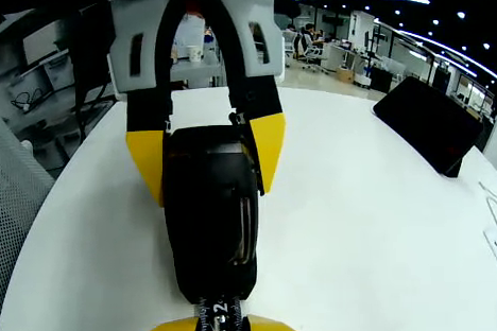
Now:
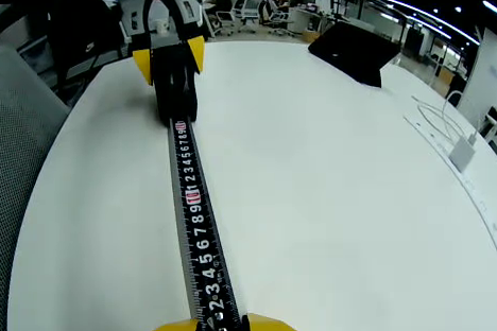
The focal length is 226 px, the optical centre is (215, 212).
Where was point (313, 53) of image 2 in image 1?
[380, 117]
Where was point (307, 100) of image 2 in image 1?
[399, 231]
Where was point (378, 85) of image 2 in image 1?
[455, 175]
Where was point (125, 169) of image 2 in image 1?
out of view
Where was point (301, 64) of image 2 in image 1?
[373, 139]
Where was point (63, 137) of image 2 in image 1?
[33, 244]
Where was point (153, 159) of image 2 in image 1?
out of view
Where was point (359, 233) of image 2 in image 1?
out of view
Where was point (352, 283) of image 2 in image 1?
out of view
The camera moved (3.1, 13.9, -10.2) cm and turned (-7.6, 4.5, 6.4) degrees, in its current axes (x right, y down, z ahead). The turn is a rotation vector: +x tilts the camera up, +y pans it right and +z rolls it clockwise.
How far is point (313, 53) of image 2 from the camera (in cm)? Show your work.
Match in image 1: (380, 117)
Lens distortion: too large to triangulate
Estimated depth ≈ 44.9 cm
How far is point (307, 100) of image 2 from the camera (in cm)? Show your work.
Match in image 1: (399, 231)
Lens distortion: too large to triangulate
Estimated depth ≈ 28.0 cm
